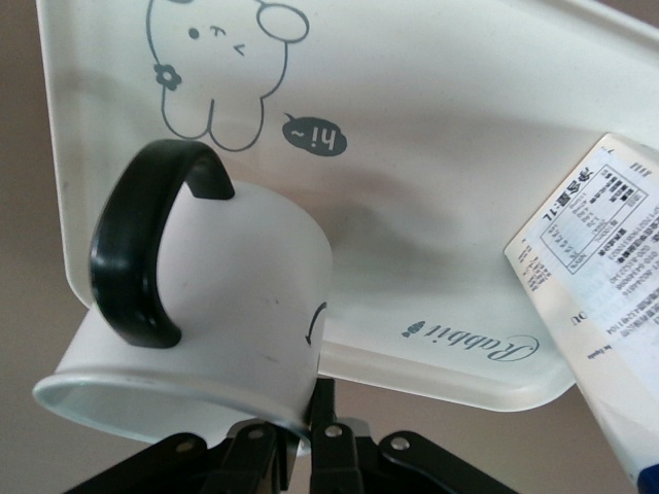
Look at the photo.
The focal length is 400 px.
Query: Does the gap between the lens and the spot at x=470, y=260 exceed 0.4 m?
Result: no
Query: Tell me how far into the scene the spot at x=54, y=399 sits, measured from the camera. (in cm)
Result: 13.2 cm
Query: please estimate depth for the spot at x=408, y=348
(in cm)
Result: 25.1 cm
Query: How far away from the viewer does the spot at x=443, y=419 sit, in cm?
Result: 29.8 cm
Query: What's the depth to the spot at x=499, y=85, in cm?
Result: 15.7 cm
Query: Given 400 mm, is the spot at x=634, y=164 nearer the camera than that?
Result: yes
